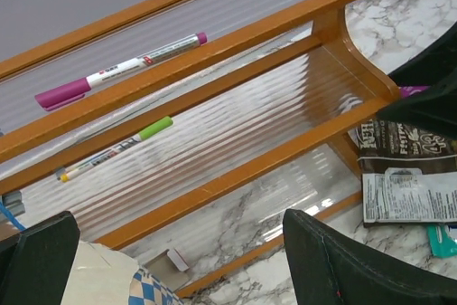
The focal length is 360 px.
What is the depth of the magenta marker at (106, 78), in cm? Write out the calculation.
Physical size: about 13.9 cm
Opposite edges: (40, 104), (206, 40)
Size in the image = sqrt((206 - 40)^2 + (104 - 40)^2) = 178 px
Distance = focal length * physical size / size in the image = 360 * 13.9 / 178 = 28.1 cm
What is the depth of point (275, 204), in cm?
51.9
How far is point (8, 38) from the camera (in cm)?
46.1
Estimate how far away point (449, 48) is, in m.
0.345
